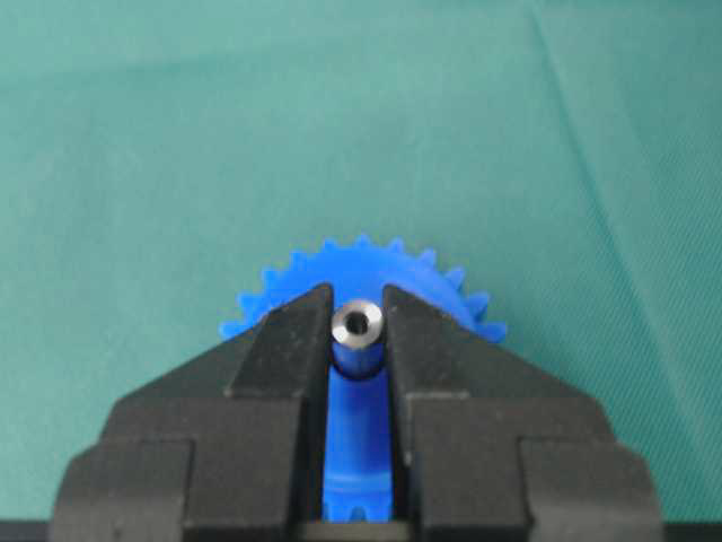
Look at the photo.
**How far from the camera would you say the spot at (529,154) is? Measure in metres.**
0.249 m.

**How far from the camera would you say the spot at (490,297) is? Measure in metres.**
0.227 m.

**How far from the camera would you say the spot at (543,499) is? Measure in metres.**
0.079 m.

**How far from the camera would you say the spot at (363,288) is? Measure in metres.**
0.184 m.

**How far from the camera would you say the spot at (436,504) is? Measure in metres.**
0.078 m.

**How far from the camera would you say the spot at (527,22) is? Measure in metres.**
0.274 m.

